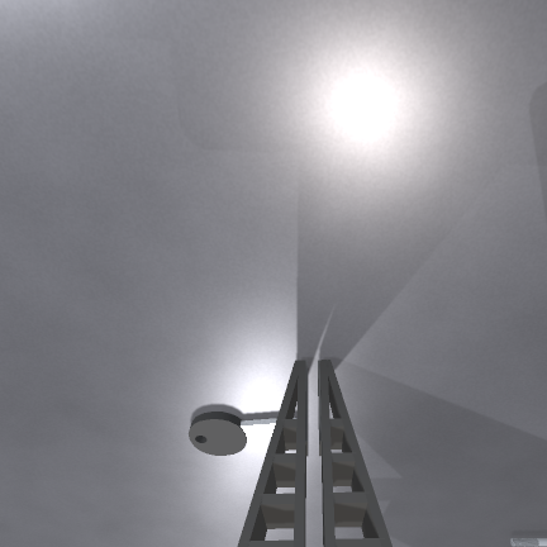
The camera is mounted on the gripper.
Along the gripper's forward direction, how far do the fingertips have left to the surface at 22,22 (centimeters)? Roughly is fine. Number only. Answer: 2
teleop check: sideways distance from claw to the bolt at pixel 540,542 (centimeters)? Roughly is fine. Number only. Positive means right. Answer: 9
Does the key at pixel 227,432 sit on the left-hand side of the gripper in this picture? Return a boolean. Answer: true
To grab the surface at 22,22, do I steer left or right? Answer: left
